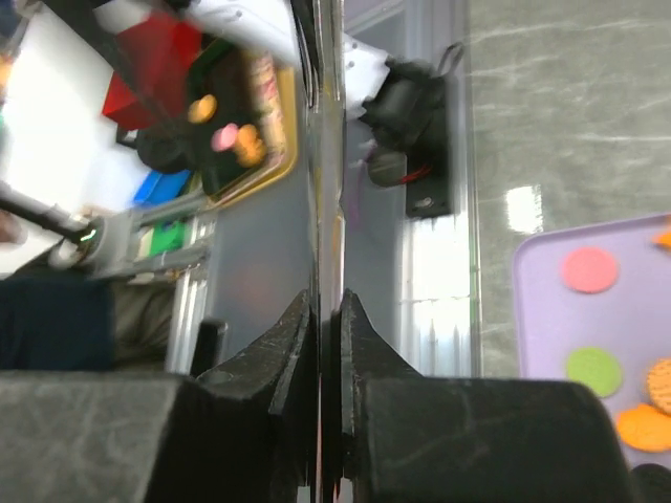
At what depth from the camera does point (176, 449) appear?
3.3 cm

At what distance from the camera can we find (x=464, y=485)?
29mm

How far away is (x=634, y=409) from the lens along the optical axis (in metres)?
0.35

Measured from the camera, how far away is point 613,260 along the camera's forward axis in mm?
388

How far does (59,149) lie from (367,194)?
5.948ft

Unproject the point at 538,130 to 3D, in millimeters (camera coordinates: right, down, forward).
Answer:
(224, -137, 470)

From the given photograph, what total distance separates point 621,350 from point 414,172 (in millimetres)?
307

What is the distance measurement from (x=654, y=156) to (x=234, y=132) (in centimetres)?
62.9

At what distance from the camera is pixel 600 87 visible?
0.44m

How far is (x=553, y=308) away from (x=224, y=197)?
57.2 centimetres

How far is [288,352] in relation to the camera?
0.292 ft

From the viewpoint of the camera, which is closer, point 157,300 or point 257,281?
point 257,281

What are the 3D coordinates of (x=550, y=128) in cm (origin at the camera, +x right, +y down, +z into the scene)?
(23.5, -13.7, 46.2)

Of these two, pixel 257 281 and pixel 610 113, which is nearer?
pixel 610 113

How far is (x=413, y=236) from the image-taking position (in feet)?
1.75

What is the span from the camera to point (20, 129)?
5.639ft

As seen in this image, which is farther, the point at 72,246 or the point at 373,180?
the point at 72,246
